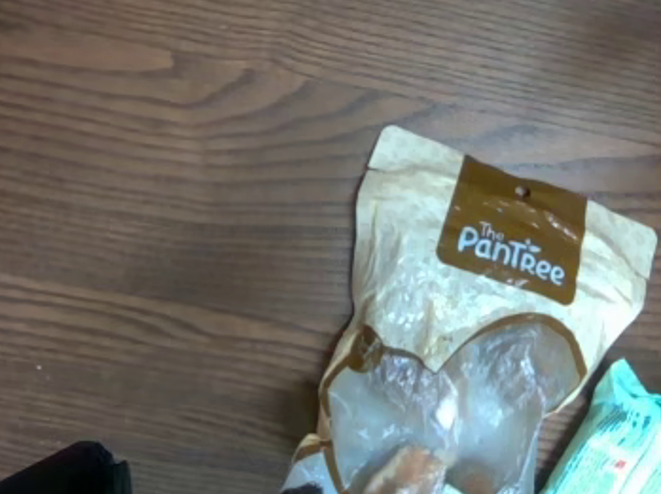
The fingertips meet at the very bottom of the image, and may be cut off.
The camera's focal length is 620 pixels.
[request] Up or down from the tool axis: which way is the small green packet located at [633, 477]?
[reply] down
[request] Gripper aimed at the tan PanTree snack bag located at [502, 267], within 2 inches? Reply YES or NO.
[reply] NO.
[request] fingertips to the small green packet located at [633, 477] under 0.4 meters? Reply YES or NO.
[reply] YES.
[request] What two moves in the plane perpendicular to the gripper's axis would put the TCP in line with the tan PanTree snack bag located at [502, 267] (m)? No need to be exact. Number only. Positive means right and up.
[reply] [0.04, -0.06]
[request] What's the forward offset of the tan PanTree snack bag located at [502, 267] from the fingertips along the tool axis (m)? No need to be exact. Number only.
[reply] 0.18
